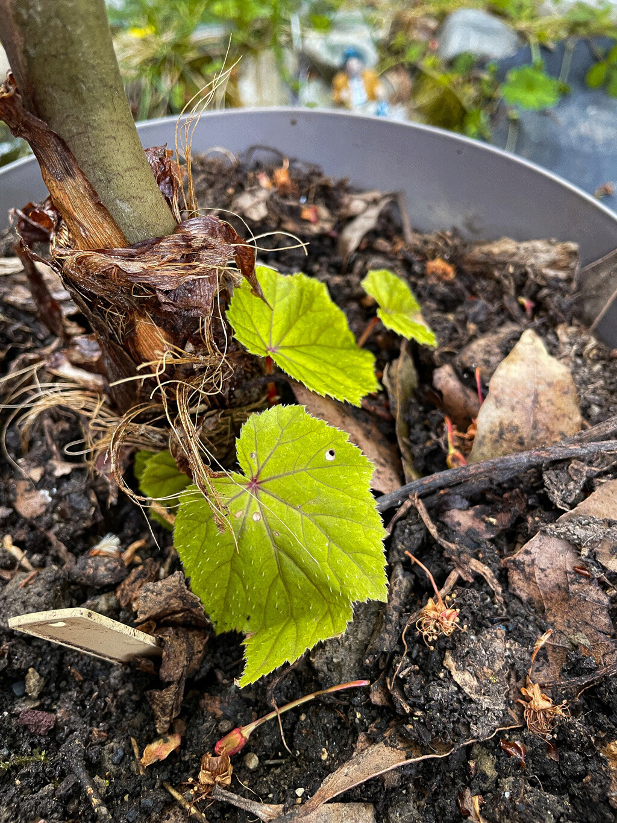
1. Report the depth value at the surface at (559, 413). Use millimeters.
~240 millimeters
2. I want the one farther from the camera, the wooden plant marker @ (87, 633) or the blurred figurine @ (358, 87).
the blurred figurine
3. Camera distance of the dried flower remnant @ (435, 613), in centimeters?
~20 centimeters
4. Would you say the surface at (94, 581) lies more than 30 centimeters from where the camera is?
no
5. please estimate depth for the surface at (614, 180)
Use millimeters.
~422 millimeters
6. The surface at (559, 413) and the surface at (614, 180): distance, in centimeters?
~26 centimeters
